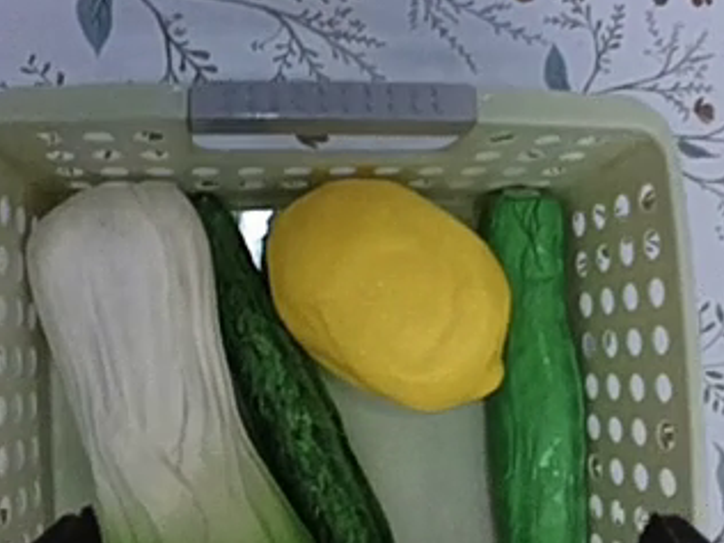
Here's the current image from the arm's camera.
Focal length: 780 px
Which half of a non-mirrored copy of this photo contains the cucumber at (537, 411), left or right?
right
Suppose a fan blew on the cucumber from the side that faces away from the centre of the picture. Which way would it get pushed, right or left?
left
With a dark bar growing down from the image's top, would the yellow fruit at (388, 289) stay uncovered longer than the cucumber?
no
